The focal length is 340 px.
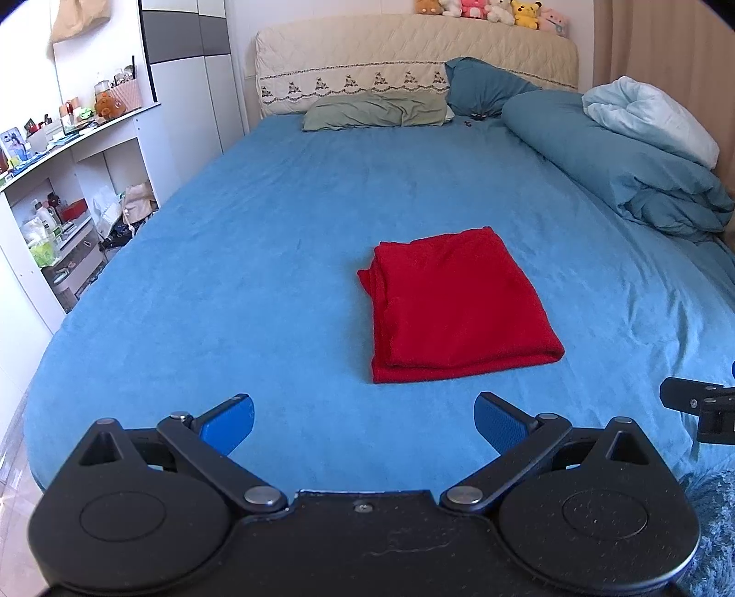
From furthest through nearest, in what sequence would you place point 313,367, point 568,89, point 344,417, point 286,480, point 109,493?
point 568,89, point 313,367, point 344,417, point 286,480, point 109,493

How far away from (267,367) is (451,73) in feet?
5.62

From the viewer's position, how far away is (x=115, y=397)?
343 millimetres

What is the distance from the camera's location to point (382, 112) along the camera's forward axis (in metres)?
1.25

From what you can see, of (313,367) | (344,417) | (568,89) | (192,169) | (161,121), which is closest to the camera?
(344,417)

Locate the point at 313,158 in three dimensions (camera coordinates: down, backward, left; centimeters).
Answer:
(-48.5, -96.9, 16.0)

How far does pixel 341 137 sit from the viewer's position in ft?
3.80

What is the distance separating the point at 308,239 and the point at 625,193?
72.7 cm

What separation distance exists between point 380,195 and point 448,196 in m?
0.15

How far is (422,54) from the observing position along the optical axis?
53.38 inches

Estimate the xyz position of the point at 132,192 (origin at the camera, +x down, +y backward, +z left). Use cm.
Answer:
(-43.5, -94.5, 82.1)

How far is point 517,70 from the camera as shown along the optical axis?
1.35m

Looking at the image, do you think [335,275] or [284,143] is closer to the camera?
[335,275]

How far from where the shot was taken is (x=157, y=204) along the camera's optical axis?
0.96 metres

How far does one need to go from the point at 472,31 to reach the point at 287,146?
1.22m

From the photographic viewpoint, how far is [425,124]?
125.8 cm

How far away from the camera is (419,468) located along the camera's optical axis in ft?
0.92

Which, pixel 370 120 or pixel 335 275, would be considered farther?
pixel 370 120

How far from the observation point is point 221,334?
422mm

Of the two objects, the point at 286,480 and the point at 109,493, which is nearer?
the point at 109,493

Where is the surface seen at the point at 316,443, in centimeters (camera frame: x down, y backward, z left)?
(12.1, -30.5, 4.7)

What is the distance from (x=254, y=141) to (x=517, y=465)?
1431 millimetres

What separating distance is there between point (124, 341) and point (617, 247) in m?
0.89
